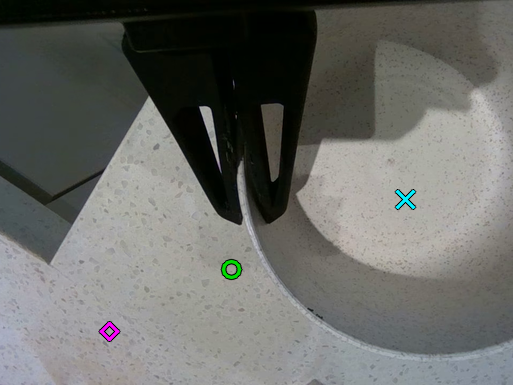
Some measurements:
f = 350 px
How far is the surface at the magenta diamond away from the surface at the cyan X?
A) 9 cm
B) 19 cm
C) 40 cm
B) 19 cm
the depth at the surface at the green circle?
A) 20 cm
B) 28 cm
A) 20 cm
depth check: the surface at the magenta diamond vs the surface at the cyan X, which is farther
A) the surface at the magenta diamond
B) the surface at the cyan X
A) the surface at the magenta diamond
